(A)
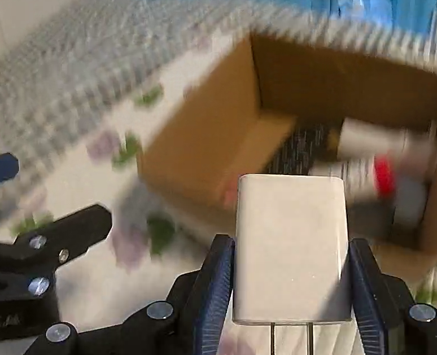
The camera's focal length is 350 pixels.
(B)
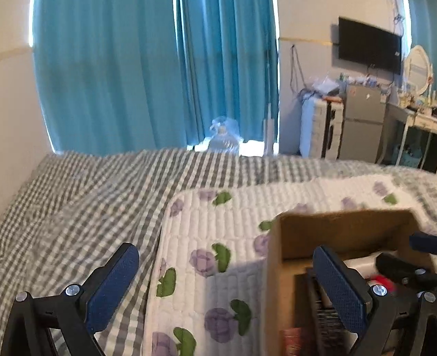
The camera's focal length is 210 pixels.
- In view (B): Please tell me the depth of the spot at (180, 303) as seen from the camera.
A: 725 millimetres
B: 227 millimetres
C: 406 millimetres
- B
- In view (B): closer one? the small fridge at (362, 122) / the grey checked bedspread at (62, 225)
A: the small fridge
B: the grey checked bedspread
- B
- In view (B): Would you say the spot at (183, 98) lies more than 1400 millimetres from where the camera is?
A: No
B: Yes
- B
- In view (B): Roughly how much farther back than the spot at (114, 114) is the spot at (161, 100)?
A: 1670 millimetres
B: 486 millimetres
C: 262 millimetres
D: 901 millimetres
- B
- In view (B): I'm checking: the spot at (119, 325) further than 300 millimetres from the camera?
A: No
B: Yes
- A
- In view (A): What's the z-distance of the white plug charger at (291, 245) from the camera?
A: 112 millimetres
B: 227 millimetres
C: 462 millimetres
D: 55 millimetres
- A
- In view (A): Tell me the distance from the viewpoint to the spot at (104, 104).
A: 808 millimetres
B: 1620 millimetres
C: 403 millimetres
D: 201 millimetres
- C
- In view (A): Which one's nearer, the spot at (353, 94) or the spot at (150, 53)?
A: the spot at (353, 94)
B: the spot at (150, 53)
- A
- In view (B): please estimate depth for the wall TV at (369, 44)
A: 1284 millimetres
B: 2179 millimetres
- A
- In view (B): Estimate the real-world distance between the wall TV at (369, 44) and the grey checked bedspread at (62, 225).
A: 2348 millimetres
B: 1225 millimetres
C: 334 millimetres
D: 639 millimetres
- A
